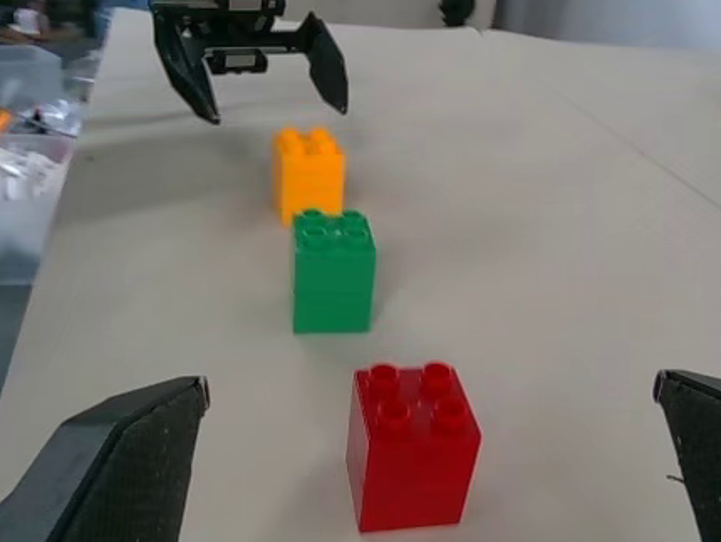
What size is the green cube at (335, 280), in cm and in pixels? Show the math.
Real span ≈ 4.7 cm
Endpoints: (335, 217), (335, 331)
Span in pixels = 331 − 217 = 114 px
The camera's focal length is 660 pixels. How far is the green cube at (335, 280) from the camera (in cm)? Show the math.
Depth = focal length × real span / span in pixels = 660 × 4.7 / 114 = 27.2 cm
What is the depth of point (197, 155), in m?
0.398
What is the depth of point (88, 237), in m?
0.315
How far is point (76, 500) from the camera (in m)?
0.064
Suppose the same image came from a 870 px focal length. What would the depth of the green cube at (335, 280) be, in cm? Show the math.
Depth = focal length × real span / span in pixels = 870 × 4.7 / 114 = 35.9 cm
